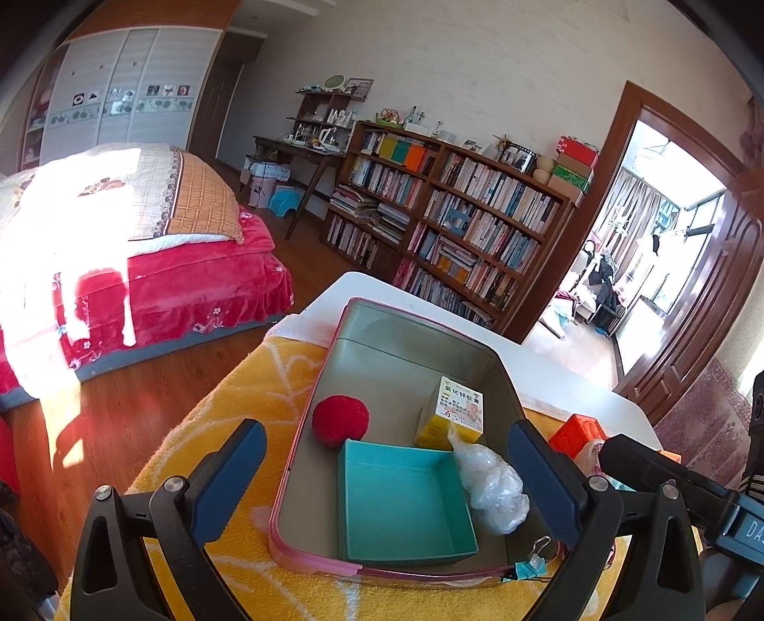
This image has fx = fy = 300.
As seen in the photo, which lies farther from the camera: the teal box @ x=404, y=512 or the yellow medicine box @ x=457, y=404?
yellow medicine box

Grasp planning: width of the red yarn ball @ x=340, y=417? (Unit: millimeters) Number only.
40

